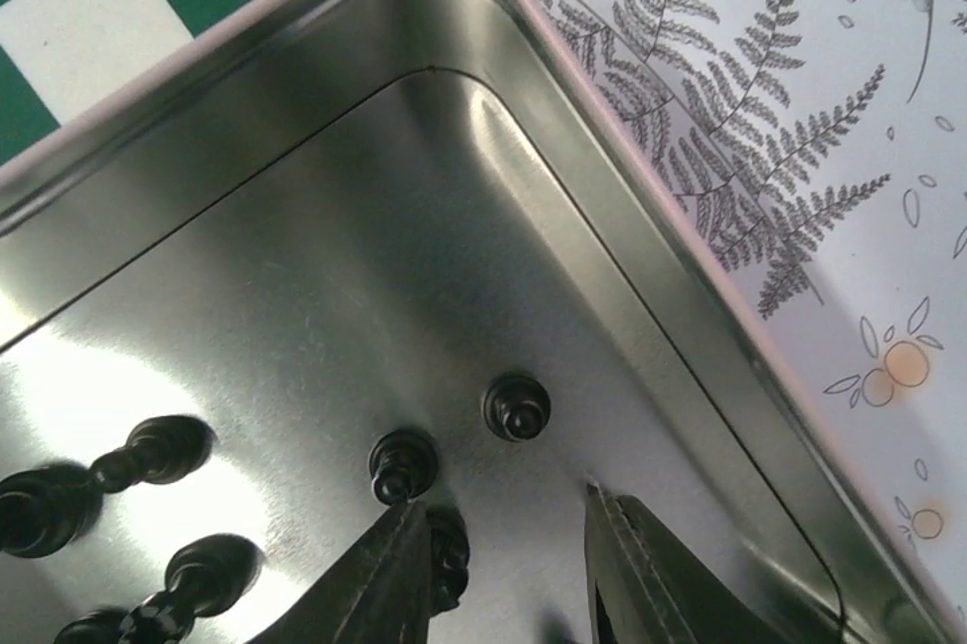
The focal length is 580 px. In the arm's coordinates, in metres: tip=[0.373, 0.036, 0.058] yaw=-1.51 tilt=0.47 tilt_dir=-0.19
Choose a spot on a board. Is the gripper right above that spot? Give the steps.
Board: pixel (18, 61)
Spot straight below the gripper: (500, 469)
Offset right in the image: about -0.111 m
Offset up in the image: about 0.098 m
Image right, in the arm's axes = (cos(yaw), sin(yaw)) = (cos(-1.51), sin(-1.51)) = (0.061, -0.998)
Image up, in the arm's axes = (-sin(yaw), cos(yaw)) = (0.998, 0.061)
Move = offset right * image right + offset up * image up = -0.111 * (0.061, -0.998) + 0.098 * (0.998, 0.061) = (0.091, 0.117) m
New position = tip + move = (0.373, 0.036) + (0.091, 0.117) = (0.464, 0.153) m
Length of the move = sqrt(0.091^2 + 0.117^2) = 0.148 m
Lined up (within 0.02 m)? 0.148 >= 0.02, so no
